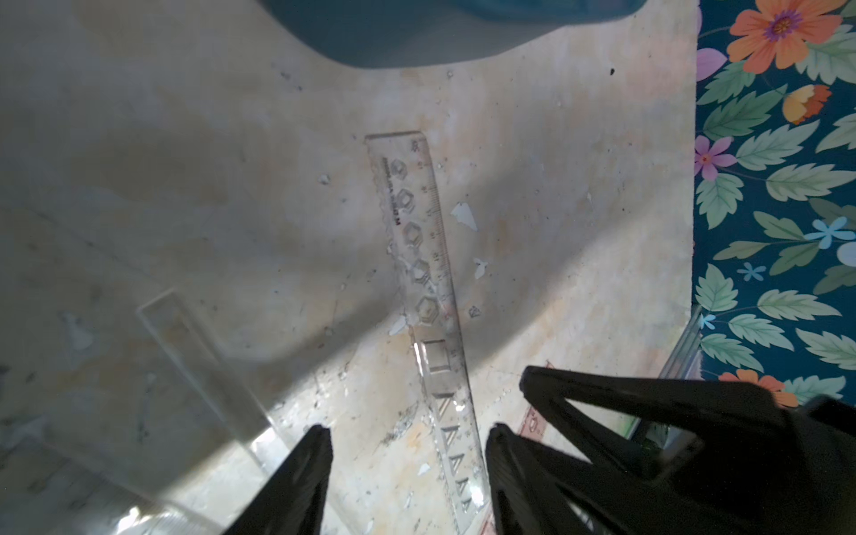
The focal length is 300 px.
the stencil ruler at [402, 168] longest dimension (centimeters) ... 21.1
